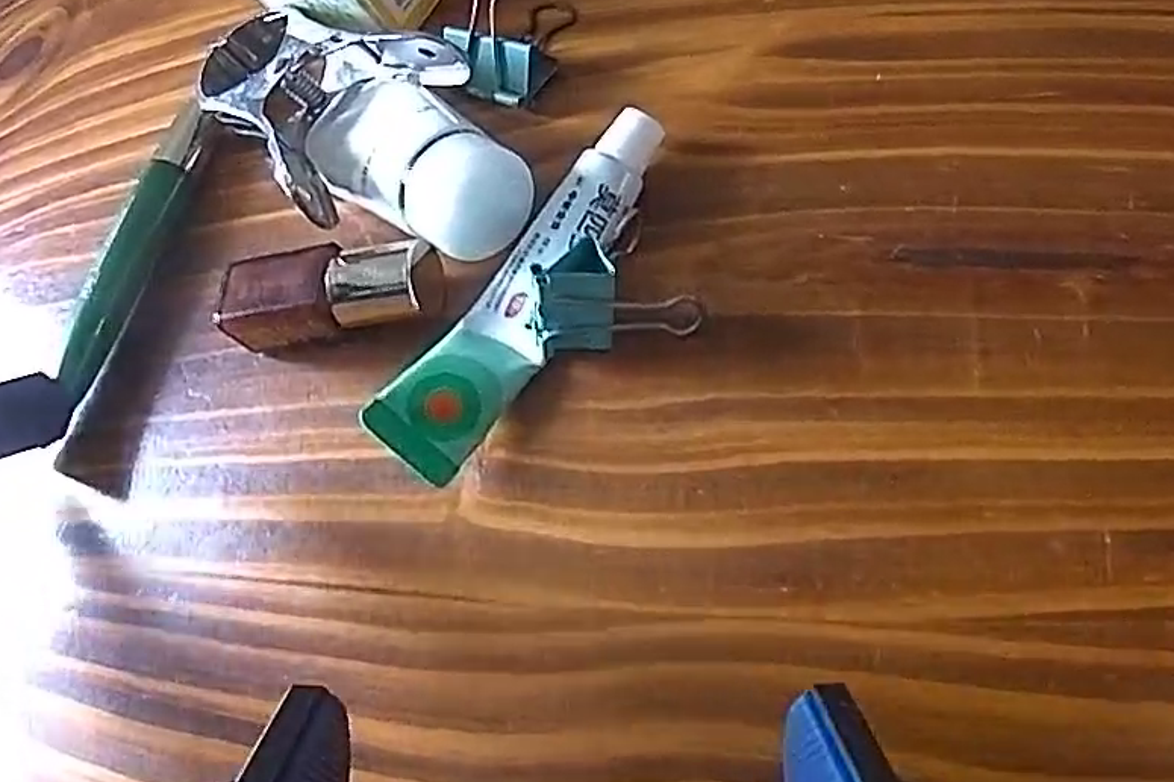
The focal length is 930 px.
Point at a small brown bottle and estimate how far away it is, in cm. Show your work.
Position in the image: (309, 294)
Endpoints: (317, 244), (334, 338)
Size in pixels = √((334 − 317)² + (338 − 244)²) = 96 px
Physical size ≈ 2.3 cm
Distance = focal length × physical size / size in pixels = 930 × 2.3 / 96 = 22.3 cm
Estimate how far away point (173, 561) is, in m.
0.227
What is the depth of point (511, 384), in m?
0.196
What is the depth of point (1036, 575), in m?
0.149
